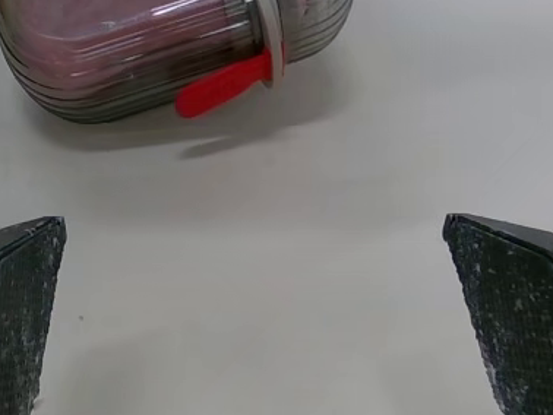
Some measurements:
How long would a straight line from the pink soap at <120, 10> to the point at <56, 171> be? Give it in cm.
5.4 cm
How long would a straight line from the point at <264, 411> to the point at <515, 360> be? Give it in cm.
5.8 cm
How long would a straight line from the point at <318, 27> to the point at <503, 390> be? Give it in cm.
13.1 cm
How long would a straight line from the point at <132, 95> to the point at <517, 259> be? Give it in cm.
13.1 cm
